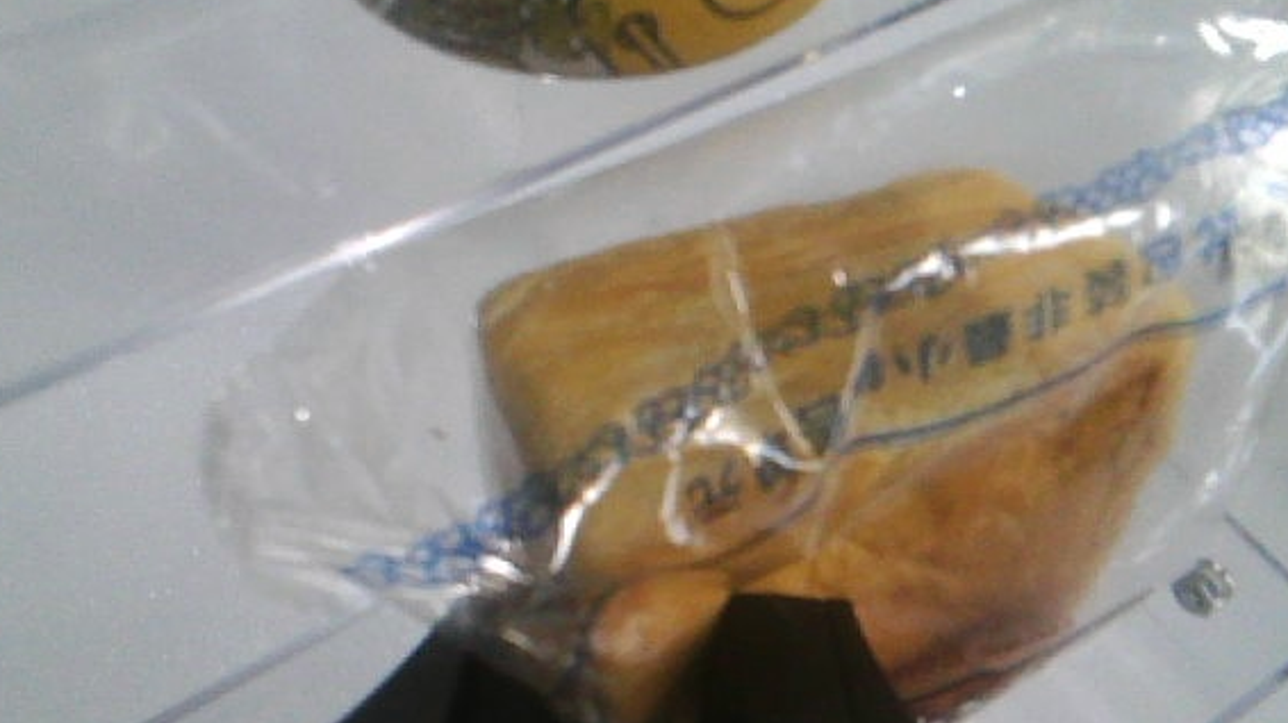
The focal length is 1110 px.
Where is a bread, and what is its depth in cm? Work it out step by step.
Pixel: (893, 399)
Edges: (806, 206), (926, 710)
Span in the image = sqrt((926 - 806)**2 + (710 - 206)**2) = 518 px
Actual span ~ 6.8 cm
Depth = focal length * actual span / span in the image = 1110 * 6.8 / 518 = 14.6 cm
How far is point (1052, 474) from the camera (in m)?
0.154
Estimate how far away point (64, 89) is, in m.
0.384
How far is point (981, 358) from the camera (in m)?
0.144
